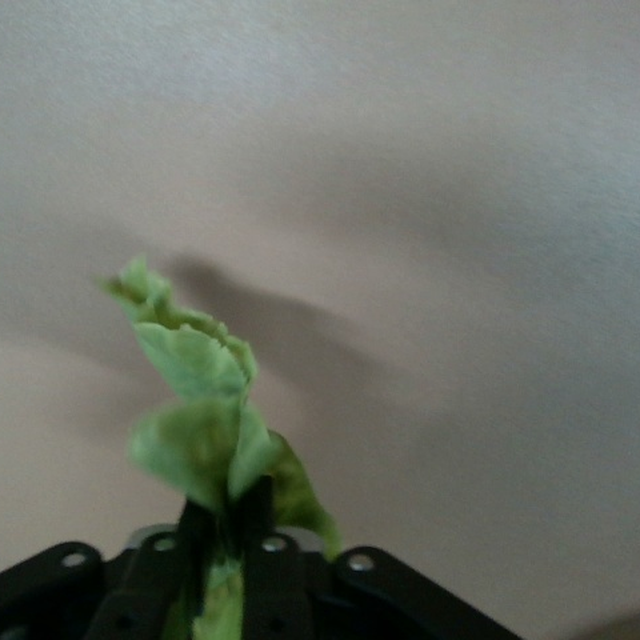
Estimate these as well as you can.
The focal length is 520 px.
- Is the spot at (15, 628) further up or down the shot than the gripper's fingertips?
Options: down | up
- down
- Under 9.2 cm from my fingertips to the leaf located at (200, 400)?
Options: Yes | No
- Yes
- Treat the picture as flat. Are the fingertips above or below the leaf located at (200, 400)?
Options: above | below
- below
